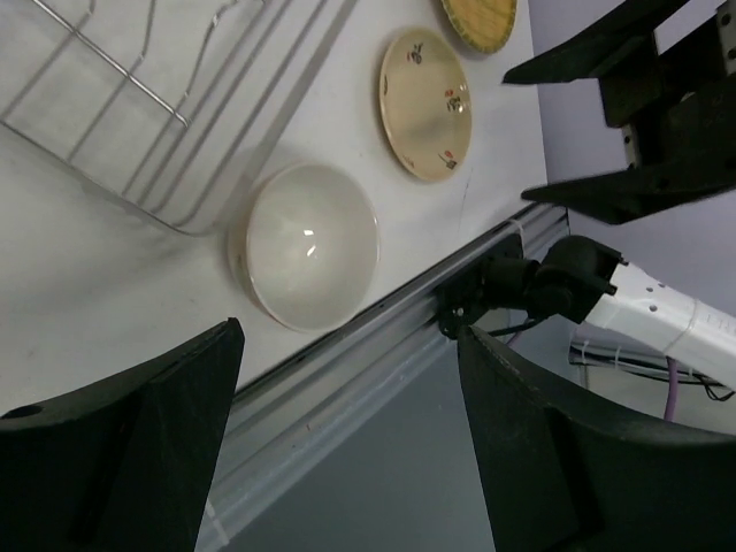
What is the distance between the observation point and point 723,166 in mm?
236

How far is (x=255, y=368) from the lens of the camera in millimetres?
349

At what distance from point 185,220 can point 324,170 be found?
0.100 metres

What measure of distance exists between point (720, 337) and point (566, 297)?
0.140 metres

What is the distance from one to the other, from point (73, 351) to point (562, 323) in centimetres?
73.6

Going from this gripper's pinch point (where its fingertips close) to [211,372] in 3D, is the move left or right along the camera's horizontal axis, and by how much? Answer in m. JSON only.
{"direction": "left", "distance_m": 0.036}

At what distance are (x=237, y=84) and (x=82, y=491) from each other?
12.06 inches

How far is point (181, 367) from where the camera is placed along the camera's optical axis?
0.338ft

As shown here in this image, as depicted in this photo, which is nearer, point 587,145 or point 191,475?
point 191,475

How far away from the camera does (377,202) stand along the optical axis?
43.5cm

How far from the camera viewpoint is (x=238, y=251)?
0.284m

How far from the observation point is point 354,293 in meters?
0.345

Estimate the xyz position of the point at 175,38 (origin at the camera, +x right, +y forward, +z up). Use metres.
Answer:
(-0.123, 0.287, 0.155)

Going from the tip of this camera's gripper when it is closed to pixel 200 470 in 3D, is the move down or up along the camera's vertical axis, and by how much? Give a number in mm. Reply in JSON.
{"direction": "down", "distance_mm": 32}

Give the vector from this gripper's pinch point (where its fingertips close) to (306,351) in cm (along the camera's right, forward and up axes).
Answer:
(-4.5, 23.5, -4.4)

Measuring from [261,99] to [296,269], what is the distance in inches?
5.23

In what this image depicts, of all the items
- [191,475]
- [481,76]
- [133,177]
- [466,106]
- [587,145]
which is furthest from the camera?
[587,145]

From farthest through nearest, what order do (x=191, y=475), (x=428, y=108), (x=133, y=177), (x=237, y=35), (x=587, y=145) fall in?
(x=587, y=145), (x=428, y=108), (x=237, y=35), (x=133, y=177), (x=191, y=475)

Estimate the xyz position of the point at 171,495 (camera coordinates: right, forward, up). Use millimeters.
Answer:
(-43, 99, -48)

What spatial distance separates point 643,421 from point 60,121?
0.296m

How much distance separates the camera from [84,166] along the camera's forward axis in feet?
0.839

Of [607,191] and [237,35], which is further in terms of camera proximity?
[237,35]

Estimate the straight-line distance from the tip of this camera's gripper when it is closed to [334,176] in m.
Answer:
0.195

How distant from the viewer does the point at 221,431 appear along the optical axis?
0.132 meters

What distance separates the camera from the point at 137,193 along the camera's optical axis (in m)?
0.278

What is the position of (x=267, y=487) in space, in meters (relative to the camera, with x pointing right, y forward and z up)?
(-0.080, 0.360, -0.168)

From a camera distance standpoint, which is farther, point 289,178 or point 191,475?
point 289,178
